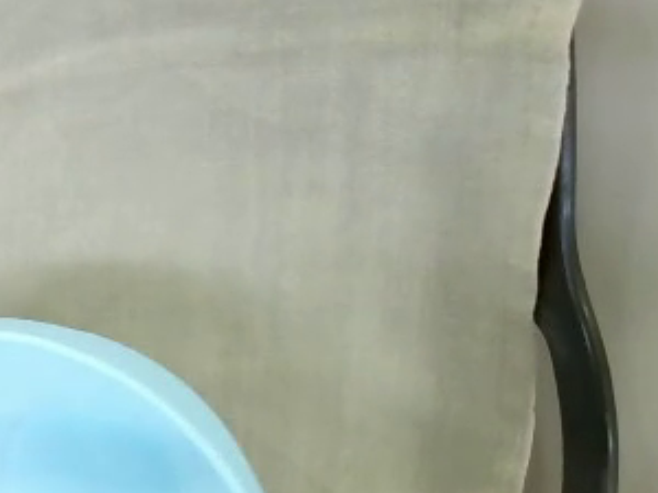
the depth at point (297, 60) in cm? A rough figure will do. Don't use digits. eighteen centimetres
Need depth of point (49, 463) from the camera. Report lengths in cm. A rough figure will do. Don't use digits. sixteen centimetres
depth from camera for point (426, 246)
Report lengths in cm. A rough figure will do. Don't use digits. eighteen centimetres
How far is point (152, 259) from me, looking through this camera in cm? A rough figure will do. Don't use digits. nineteen centimetres
How much distance lies between point (152, 259) and point (505, 382), point to point in cm? A rough figure will do. Don't use digits. nine centimetres
Give me the depth of point (301, 128). Report lengths in cm. A rough figure will do. Don't use digits. eighteen centimetres
